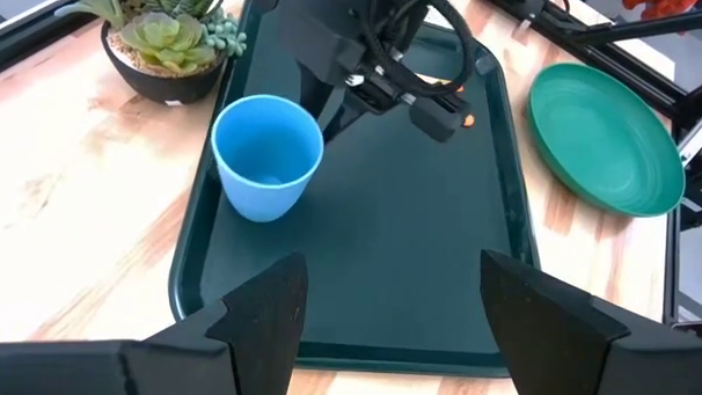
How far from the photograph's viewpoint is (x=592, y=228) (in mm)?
482

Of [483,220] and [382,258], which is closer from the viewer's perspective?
[382,258]

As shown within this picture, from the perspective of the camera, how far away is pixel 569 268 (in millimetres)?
442

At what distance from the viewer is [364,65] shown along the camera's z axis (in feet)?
0.78

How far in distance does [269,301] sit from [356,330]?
0.28 meters

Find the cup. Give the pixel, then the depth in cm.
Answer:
(268, 159), 33.9 cm

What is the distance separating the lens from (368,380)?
0.32 m

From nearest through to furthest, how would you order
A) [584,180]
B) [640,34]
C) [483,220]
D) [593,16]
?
1. [483,220]
2. [584,180]
3. [640,34]
4. [593,16]

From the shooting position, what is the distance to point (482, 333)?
14.46 inches

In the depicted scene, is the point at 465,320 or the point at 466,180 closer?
the point at 465,320

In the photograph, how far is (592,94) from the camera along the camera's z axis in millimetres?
602

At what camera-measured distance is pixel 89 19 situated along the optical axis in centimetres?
40.4

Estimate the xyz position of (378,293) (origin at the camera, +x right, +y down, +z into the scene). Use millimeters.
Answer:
(26, 91, 355)

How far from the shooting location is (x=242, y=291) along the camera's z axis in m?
0.08

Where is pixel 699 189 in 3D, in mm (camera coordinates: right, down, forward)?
(679, -16, 710)

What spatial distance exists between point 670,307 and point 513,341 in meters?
0.53

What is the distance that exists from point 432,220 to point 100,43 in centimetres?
39.8

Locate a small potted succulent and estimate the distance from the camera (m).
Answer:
[163, 37], 0.325 m

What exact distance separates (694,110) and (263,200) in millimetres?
756
